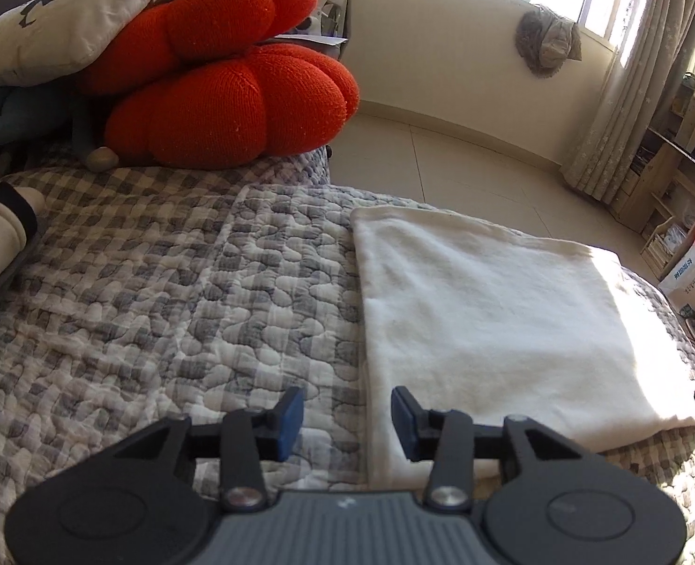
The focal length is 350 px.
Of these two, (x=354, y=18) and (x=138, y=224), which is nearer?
(x=138, y=224)

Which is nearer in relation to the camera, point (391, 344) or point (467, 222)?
point (391, 344)

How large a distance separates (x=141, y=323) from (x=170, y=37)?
317mm

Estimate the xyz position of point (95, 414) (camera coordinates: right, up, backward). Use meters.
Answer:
(-0.148, -0.074, -0.155)

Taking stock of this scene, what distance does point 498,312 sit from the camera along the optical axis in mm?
245

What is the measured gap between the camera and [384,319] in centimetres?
21.5

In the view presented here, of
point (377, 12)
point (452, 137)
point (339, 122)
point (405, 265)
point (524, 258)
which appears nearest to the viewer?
point (405, 265)

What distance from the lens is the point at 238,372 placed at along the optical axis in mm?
187

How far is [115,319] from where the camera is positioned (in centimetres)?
20.7

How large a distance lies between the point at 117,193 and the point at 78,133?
183 millimetres

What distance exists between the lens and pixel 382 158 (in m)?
1.502

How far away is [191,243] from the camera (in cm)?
27.4

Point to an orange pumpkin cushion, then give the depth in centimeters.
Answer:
[223,89], 30.7 centimeters

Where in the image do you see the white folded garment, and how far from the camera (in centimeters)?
(490, 319), 23.8 centimeters

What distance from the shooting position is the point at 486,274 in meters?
0.278

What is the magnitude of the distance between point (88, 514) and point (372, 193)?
1.242 ft

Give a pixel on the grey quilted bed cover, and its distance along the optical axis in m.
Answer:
[162, 300], 0.226 m

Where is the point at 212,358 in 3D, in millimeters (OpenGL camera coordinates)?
(-79, -44, -190)

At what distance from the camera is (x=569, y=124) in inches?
70.74

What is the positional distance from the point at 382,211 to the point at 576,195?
2183 millimetres
